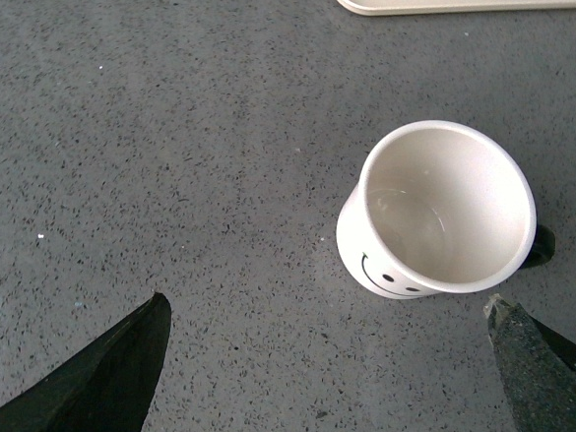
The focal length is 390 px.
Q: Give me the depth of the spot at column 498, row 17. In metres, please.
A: 0.355m
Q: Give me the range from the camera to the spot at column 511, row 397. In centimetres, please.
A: 8.9cm
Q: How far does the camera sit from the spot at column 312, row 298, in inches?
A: 10.5in
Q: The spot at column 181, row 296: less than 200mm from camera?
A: No
